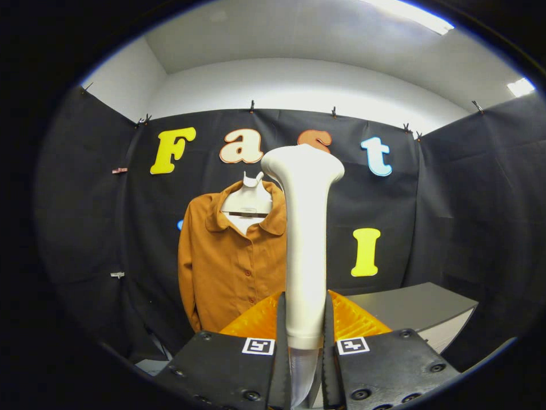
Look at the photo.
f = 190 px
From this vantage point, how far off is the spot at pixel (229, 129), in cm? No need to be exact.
99cm
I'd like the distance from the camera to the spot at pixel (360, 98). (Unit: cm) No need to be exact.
116cm
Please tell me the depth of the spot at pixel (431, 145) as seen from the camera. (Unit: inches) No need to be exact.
33in
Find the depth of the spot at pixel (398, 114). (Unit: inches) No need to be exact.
42in
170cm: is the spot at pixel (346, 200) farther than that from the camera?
no
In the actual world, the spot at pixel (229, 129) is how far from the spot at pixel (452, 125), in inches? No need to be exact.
54in
